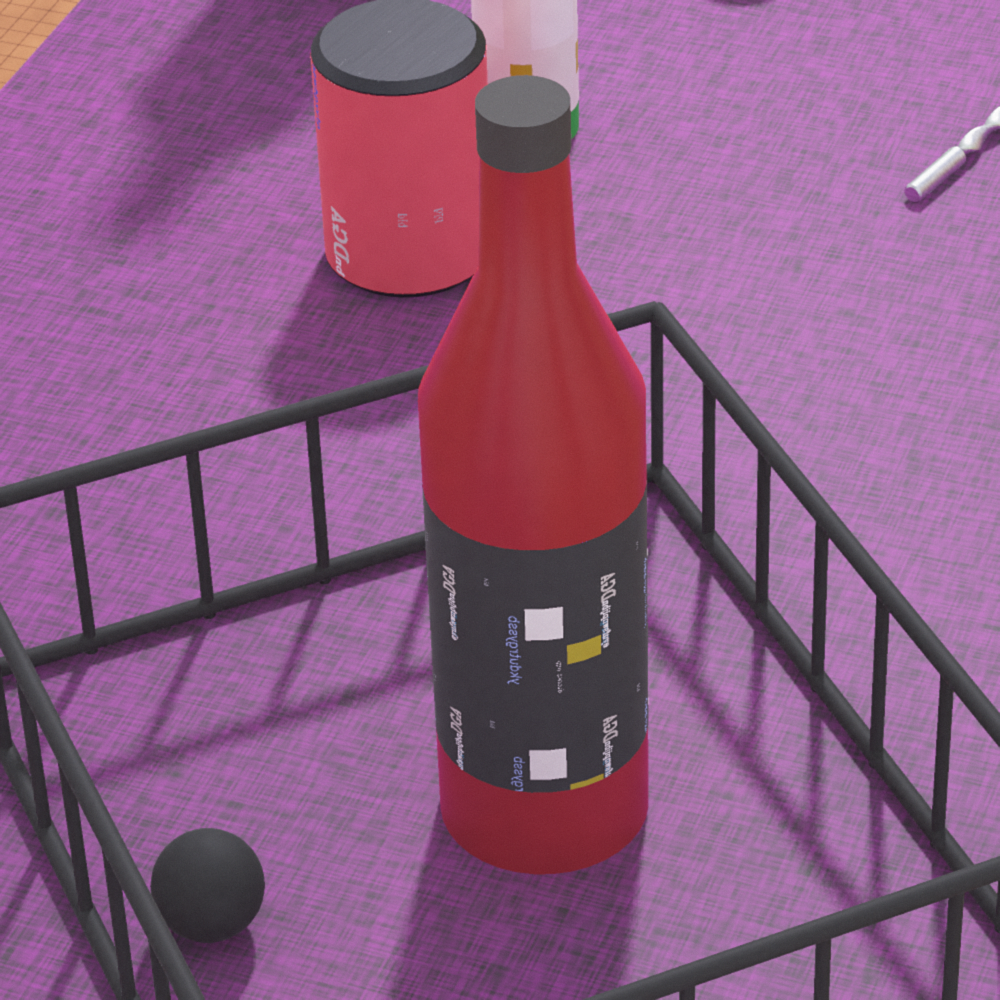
The distance of the can at column 399, row 145 from the ball at column 208, row 885 is about 0.39 meters.
From the camera, the can at column 399, row 145 is more distant than the spot at pixel column 659, row 869 by 0.22 meters.
Measured from the camera, the ball at column 208, row 885 is 1.25 meters away.
The spot at pixel column 603, row 560 appears at a camera distance of 1.22 meters.
Between the spot at pixel column 309, row 369 and the bottle at column 535, row 522, the nearer to the camera turns out to be the bottle at column 535, row 522.
Between the spot at pixel column 935, row 173 and the spot at pixel column 697, row 965, the one lying at greater depth is the spot at pixel column 935, row 173.
A string stretched from the bottle at column 535, row 522 to the spot at pixel column 603, row 560 would measure 0.03 meters.
The estimated depth of the spot at pixel column 119, row 541 from the camera is 1.46 meters.
